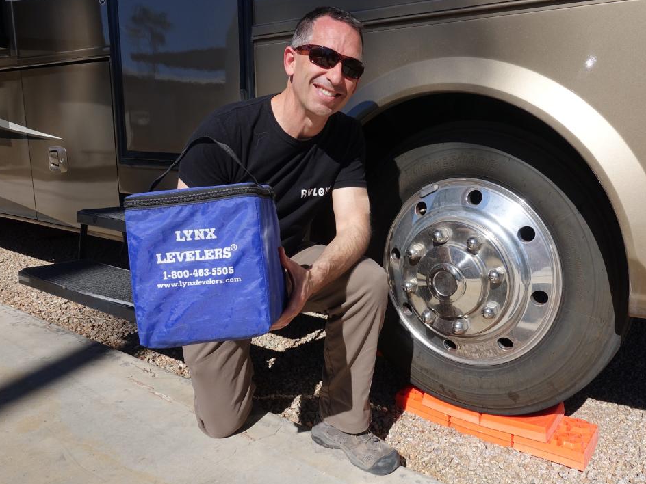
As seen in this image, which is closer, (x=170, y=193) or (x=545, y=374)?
(x=170, y=193)

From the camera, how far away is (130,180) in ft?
9.02

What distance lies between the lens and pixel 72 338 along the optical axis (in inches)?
98.7

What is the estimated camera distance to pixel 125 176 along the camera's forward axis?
2770mm

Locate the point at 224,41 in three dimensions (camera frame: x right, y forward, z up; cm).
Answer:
(-40, 227, 81)

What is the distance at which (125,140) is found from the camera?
2739 mm

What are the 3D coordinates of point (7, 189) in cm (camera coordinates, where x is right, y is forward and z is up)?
(-195, 350, 33)

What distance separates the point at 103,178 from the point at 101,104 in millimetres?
368

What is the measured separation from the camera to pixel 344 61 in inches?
67.4

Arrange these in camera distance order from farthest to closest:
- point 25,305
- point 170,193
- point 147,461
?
point 25,305 > point 147,461 > point 170,193

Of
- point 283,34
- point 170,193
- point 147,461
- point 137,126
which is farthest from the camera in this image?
point 137,126

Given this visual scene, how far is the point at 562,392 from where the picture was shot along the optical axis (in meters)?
1.78

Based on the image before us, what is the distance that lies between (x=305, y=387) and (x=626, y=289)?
1.23 m

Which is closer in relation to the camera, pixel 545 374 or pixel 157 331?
pixel 157 331

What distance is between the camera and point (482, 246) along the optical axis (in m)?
1.84

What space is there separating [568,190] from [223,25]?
4.76 feet

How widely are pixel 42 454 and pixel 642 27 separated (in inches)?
81.8

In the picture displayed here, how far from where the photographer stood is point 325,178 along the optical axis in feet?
6.39

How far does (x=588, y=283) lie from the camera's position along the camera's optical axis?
1697 millimetres

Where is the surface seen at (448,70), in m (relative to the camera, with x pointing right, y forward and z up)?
(0.39, 1.74, 0.53)

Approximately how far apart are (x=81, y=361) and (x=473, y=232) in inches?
64.1

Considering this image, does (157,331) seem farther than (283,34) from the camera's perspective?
No

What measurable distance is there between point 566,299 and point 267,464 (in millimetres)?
1039
